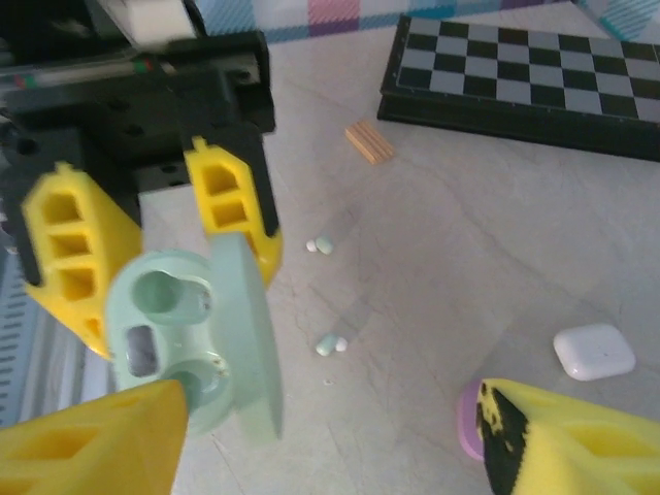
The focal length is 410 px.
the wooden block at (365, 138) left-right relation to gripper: Right
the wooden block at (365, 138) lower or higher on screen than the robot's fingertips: Higher
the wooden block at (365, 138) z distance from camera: 0.49 metres
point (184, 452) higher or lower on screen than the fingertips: Lower
